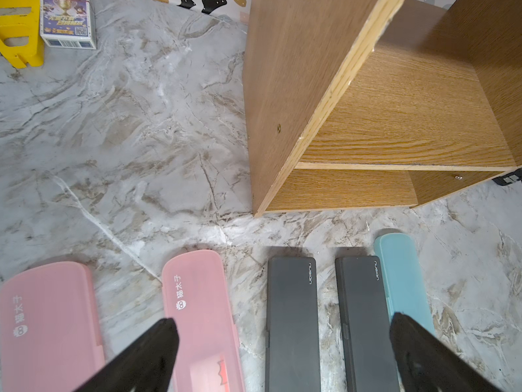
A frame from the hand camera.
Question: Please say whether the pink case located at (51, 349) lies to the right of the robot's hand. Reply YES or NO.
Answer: NO.

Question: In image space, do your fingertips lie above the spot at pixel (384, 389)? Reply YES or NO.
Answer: YES.

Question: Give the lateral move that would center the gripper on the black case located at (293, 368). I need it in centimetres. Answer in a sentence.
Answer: Compared with the fingertips, the black case located at (293, 368) sits off to the side by 1.1cm to the right.

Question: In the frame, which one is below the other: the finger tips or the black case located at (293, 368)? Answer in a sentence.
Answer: In the frame, the black case located at (293, 368) is below the finger tips.

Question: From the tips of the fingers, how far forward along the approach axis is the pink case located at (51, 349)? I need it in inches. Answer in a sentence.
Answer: For the fingertips to be even with the pink case located at (51, 349), the arm must advance 3.1in.

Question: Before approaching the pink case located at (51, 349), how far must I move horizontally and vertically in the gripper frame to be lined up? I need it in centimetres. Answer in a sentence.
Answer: The sideways and vertical offset from the gripper's axis to the pink case located at (51, 349) is 24.4cm to the left and 14.6cm down.

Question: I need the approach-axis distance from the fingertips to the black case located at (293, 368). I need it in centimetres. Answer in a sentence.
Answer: In the gripper's forward direction, the gap from the tips to the black case located at (293, 368) measures 9.6cm.

